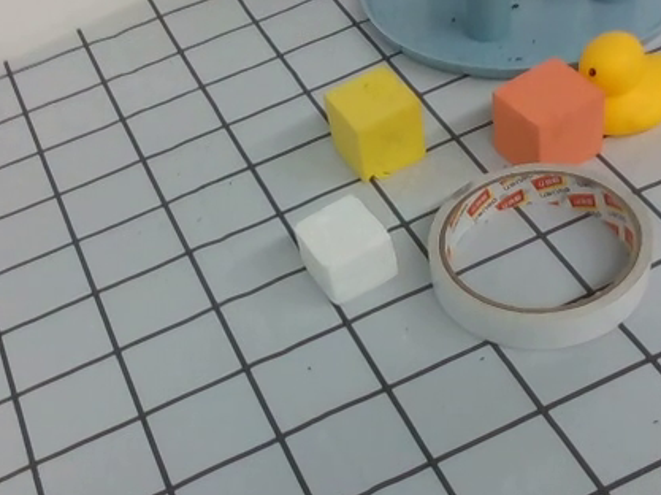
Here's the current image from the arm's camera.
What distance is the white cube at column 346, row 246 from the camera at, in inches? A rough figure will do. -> 16 inches or so.
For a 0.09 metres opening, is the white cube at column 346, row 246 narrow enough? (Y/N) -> Y.
